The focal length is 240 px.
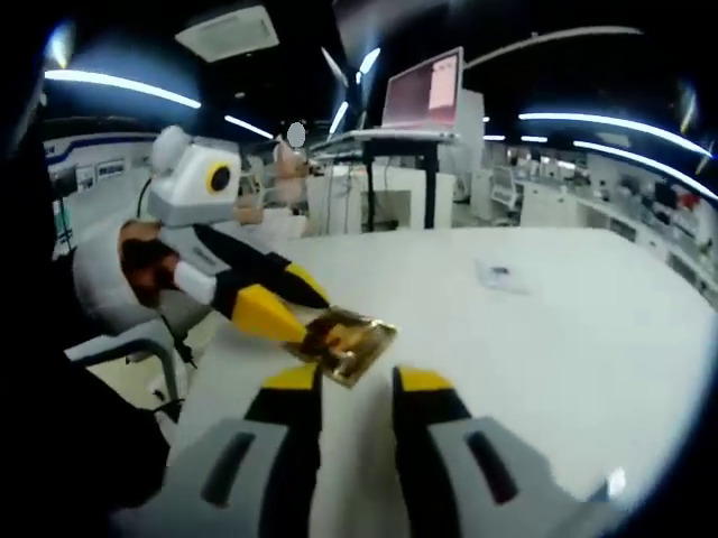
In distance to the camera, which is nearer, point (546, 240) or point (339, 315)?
point (339, 315)

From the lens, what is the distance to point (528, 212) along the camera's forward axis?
2254 mm

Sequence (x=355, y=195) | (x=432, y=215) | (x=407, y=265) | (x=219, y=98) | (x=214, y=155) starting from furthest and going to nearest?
1. (x=219, y=98)
2. (x=355, y=195)
3. (x=432, y=215)
4. (x=407, y=265)
5. (x=214, y=155)

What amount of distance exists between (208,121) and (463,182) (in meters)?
5.475

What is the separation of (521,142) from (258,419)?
5.796 meters

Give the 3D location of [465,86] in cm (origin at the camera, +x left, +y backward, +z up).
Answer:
(-214.5, -335.3, 361.4)

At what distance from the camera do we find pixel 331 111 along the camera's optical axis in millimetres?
4462

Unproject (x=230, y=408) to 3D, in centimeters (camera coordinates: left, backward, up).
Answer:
(7.7, -10.7, -8.6)

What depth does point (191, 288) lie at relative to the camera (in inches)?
5.17

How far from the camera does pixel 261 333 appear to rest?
144mm

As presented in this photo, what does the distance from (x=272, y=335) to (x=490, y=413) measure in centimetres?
14.7

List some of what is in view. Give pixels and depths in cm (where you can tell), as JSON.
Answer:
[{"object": "sachet", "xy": [342, 339], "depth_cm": 16.5}, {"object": "chair", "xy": [140, 353]}, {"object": "raised monitor", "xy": [424, 92], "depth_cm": 47.0}]

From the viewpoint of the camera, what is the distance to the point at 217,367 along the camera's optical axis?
0.444ft

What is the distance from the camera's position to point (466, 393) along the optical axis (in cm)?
11.6

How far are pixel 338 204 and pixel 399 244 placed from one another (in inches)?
54.29

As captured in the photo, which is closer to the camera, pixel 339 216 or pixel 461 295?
pixel 461 295

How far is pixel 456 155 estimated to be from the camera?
149.57 inches

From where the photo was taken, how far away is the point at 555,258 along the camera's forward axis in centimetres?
28.4
